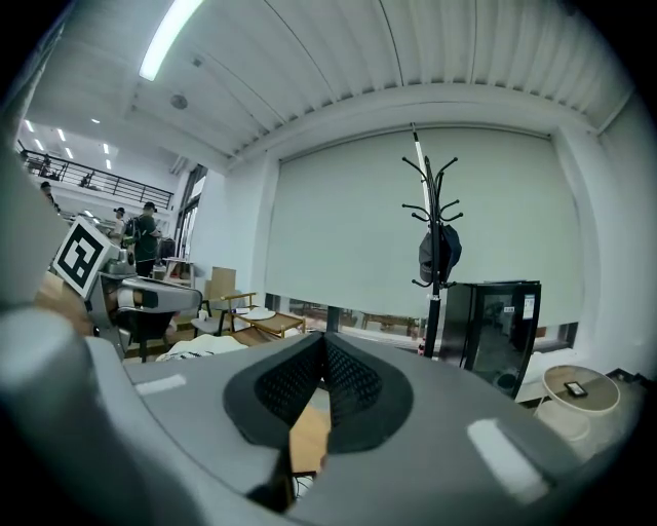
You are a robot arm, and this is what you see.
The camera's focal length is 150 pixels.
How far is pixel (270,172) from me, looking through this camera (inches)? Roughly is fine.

Maybe 71 inches.

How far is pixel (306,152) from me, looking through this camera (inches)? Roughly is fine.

Maybe 68 inches.

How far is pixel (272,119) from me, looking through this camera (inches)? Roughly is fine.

Maybe 58 inches.

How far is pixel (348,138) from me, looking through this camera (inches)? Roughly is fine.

Maybe 58 inches.

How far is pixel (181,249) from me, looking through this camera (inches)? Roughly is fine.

Maybe 158 inches.

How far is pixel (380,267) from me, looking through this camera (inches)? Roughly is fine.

Maybe 49 inches.

